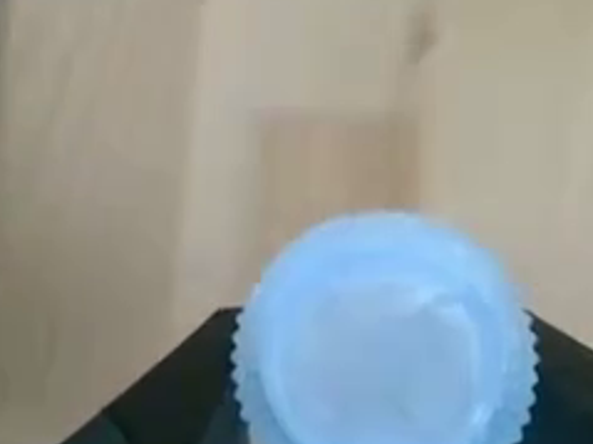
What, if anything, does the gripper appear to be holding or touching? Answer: An object with a pale, ridged top
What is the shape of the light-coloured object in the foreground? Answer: It is round, with a finely ridged edge.
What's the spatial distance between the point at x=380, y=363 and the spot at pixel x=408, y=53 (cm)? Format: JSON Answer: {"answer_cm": 9}
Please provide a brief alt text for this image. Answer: Pale ridged cap above a wooden surface
